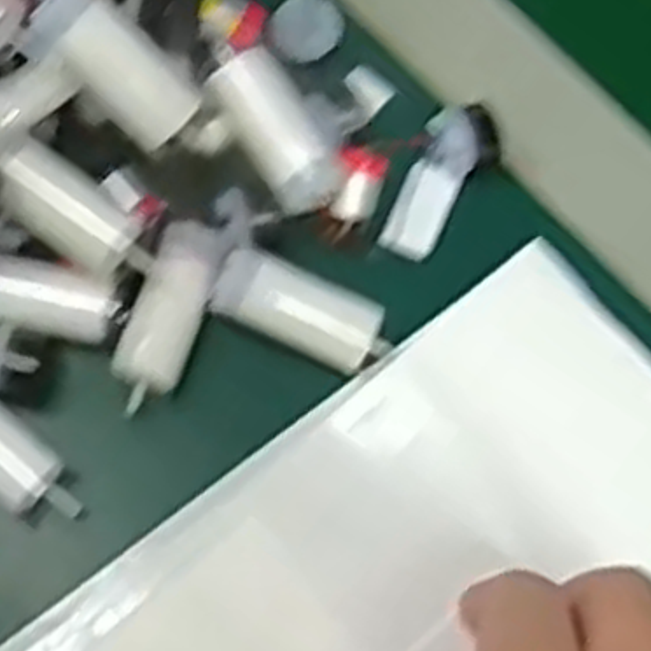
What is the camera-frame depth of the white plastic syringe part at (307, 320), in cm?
37.1
